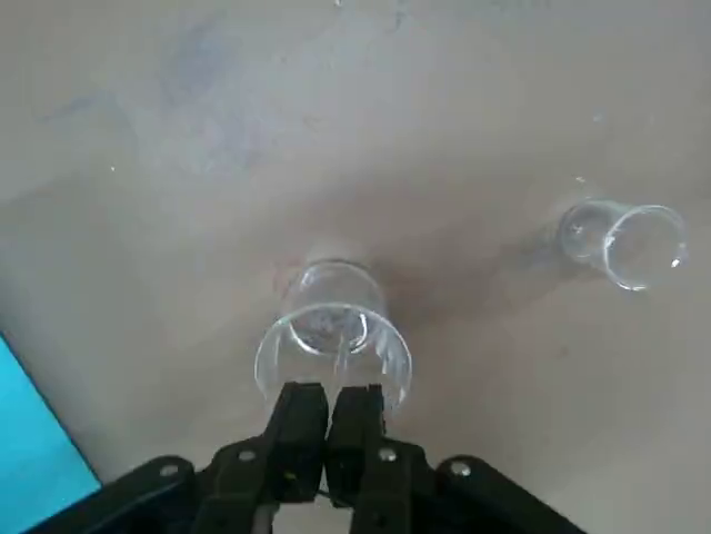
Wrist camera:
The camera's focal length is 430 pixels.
Input: What's the range from the camera to the point at x=647, y=388?
(A) 0.340 m (B) 0.174 m
Output: A
Input: Determine whether the point at x=672, y=276 is positioned at a distance of less than 0.4 m from the camera.
(A) Yes (B) No
Output: A
Input: Measure the straight-line distance from the point at x=183, y=413 to the point at x=146, y=497.
(A) 0.258 m (B) 0.473 m (C) 0.141 m (D) 0.077 m
Output: A
